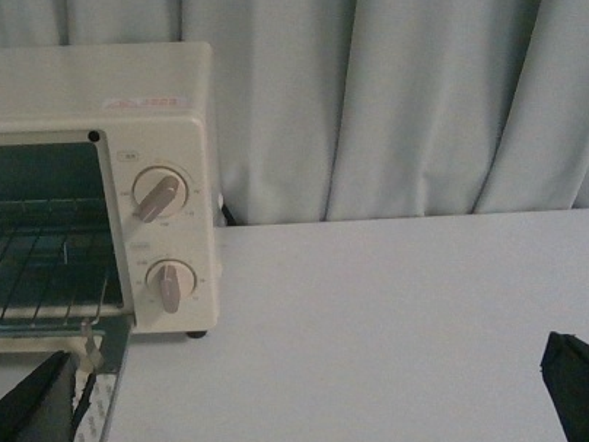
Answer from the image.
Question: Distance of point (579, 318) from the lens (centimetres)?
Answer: 53.6

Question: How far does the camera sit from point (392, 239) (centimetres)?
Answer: 63.6

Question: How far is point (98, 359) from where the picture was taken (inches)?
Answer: 16.5

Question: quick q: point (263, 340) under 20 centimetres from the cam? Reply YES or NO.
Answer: NO

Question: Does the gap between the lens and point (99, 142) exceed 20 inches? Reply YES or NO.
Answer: NO

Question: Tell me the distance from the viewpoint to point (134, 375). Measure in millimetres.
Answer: 445

